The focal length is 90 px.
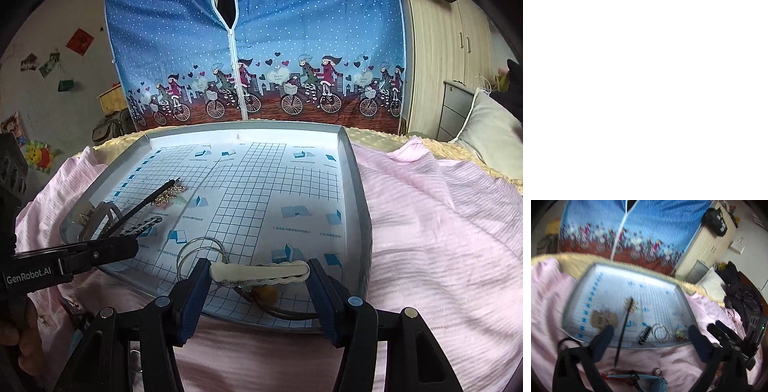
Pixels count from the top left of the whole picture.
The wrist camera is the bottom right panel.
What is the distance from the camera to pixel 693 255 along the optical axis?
102.9 cm

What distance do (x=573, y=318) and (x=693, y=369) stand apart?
32.1 cm

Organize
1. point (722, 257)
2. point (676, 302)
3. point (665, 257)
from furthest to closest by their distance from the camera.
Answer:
point (722, 257), point (665, 257), point (676, 302)

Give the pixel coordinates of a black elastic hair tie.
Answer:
(567, 338)

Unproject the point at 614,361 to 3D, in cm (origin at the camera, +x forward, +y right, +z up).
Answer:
(13.3, -6.7, -11.9)

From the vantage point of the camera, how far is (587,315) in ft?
0.560

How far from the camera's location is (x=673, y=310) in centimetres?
30.9

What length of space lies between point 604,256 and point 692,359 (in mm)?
1029

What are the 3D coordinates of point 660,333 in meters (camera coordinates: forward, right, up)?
(0.227, 0.029, -0.088)

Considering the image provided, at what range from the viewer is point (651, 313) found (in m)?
0.259

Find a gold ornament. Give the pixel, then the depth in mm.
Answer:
(628, 304), 245 mm

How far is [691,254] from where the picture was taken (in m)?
1.012

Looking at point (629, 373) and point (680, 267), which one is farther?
point (680, 267)

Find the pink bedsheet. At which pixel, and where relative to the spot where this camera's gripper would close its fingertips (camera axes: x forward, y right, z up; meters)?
(701, 306), offset (0.219, 0.223, 0.005)

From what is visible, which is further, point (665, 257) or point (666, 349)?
point (665, 257)

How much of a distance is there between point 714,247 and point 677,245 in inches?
27.08

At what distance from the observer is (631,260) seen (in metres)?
0.873

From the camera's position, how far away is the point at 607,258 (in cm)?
80.0

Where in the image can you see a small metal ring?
(657, 371)

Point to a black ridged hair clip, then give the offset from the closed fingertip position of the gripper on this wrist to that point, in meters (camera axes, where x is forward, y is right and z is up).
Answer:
[644, 335], offset (0.073, -0.012, -0.050)

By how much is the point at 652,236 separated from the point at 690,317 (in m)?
0.804

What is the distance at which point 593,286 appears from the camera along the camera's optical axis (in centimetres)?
22.5
